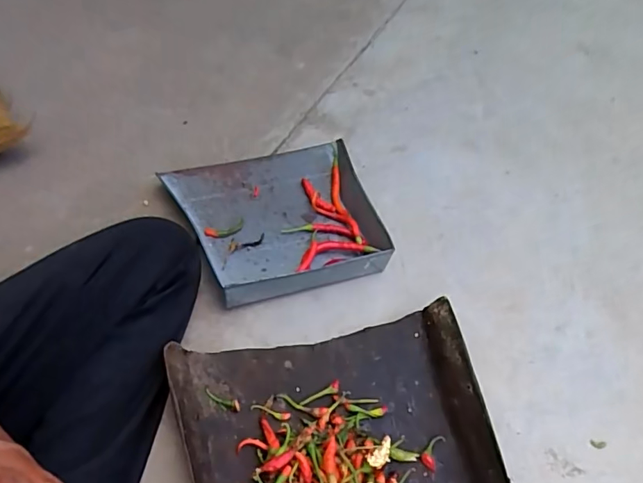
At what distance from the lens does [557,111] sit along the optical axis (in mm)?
981

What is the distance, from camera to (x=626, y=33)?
1.175 meters

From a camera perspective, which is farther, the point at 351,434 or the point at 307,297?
the point at 307,297

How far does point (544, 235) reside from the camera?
77.2 centimetres

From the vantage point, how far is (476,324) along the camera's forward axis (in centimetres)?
67.7

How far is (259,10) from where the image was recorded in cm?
94.7

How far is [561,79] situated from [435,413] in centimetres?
76.3

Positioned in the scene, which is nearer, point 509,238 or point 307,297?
point 307,297

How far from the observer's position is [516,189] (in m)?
0.835

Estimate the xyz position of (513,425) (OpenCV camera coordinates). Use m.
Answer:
(0.223, 0.217, 0.582)

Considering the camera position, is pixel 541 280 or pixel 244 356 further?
pixel 541 280

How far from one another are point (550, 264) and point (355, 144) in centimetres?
35.7

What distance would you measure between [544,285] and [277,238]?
1.249ft

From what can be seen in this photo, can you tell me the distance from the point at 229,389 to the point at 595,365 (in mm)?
469

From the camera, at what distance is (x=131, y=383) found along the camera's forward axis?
1.632ft

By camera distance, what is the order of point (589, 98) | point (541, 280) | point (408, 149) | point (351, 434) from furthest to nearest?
point (589, 98)
point (408, 149)
point (541, 280)
point (351, 434)

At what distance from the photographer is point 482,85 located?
989mm

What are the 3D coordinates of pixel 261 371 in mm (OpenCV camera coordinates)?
(-74, 158, 582)

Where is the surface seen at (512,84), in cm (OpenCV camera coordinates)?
(35.9, -29.6, 99.9)

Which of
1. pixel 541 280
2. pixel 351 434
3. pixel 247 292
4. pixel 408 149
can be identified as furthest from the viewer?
pixel 408 149

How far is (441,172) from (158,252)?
492 millimetres

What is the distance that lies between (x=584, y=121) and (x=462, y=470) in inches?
27.36

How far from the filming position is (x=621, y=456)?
57.9 cm
